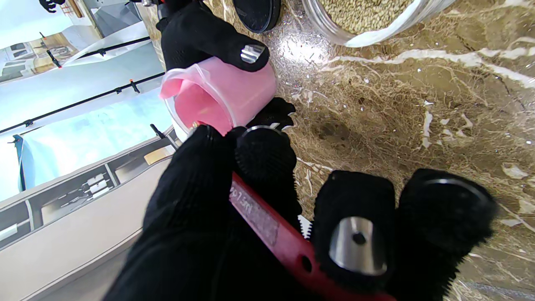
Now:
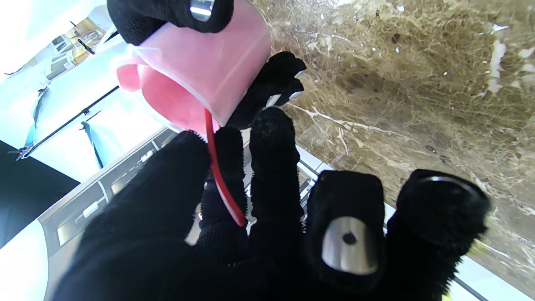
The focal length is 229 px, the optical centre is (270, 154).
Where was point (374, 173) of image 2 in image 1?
hidden
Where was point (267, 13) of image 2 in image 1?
hidden
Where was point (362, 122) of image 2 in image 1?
[328, 165]
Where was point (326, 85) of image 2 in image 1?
[302, 130]
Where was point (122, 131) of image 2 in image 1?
[64, 153]
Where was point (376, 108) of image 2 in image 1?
[341, 154]
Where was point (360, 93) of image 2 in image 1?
[330, 140]
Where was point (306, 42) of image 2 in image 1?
[291, 93]
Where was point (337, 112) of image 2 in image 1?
[308, 155]
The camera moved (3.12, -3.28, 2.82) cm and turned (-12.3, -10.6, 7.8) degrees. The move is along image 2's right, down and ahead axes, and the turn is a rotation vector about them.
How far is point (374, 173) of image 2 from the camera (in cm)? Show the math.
In image 1: hidden, so can't triangulate
Depth by eye ≈ 38.9 cm
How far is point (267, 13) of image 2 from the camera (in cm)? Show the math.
In image 1: hidden, so can't triangulate
Depth by eye ≈ 29.5 cm
